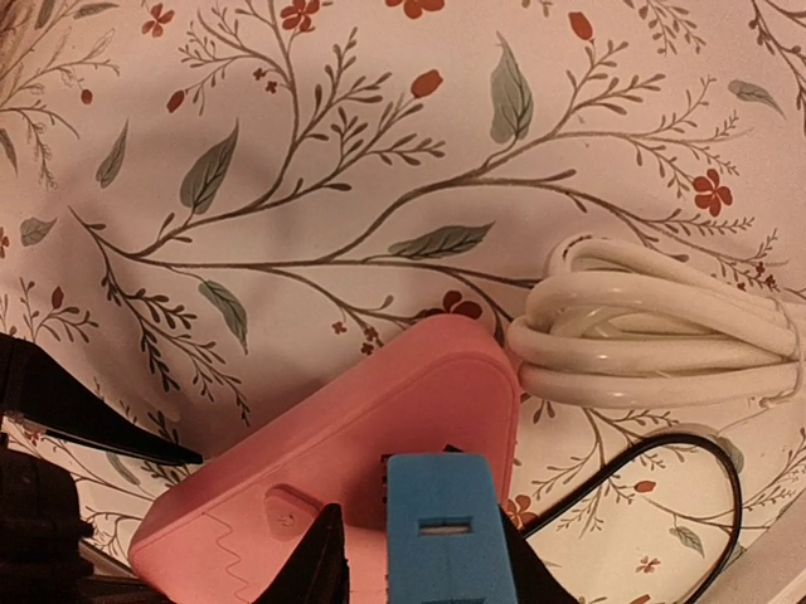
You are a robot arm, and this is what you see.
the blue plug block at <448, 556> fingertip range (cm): 3
